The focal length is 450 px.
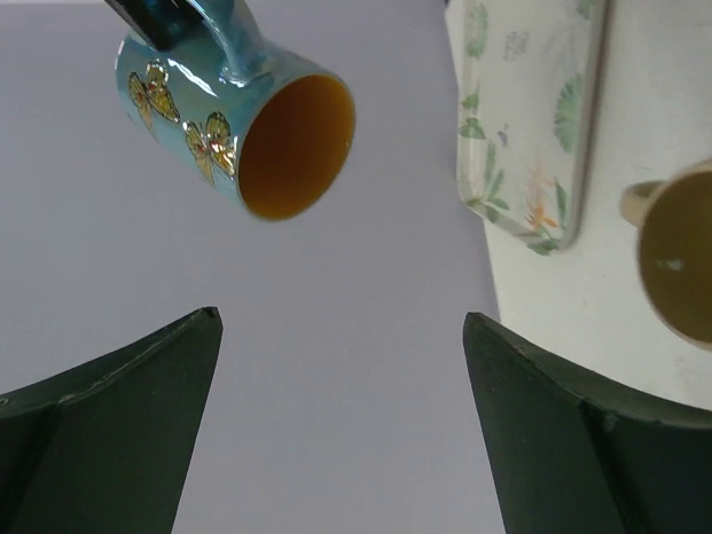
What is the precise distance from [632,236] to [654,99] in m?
0.104

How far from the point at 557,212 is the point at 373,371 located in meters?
0.309

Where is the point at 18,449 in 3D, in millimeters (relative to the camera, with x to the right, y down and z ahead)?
(-48, 26, 63)

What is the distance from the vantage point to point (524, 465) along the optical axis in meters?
0.097

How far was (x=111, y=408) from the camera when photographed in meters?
0.086

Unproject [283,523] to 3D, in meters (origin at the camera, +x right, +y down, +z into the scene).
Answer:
(-0.090, 0.318, 0.553)

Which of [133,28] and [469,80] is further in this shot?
[469,80]

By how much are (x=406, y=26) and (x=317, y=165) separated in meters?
0.597

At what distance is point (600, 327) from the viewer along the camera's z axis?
0.411 meters

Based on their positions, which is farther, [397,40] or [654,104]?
[397,40]

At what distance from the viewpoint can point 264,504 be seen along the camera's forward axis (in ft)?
1.821

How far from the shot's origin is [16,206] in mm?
599

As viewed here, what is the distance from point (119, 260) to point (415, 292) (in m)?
0.406

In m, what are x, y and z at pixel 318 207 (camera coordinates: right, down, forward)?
(-0.055, -0.085, 0.655)

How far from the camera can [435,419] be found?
23.95 inches

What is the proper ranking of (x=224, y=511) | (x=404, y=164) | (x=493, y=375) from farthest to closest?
(x=404, y=164)
(x=224, y=511)
(x=493, y=375)

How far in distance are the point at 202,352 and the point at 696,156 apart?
0.331 metres

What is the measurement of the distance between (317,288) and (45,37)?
21.83 inches

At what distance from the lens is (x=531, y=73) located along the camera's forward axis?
1.586ft

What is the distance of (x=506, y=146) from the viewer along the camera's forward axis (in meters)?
0.559

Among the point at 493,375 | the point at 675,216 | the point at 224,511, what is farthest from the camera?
the point at 224,511

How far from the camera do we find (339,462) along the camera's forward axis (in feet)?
1.900
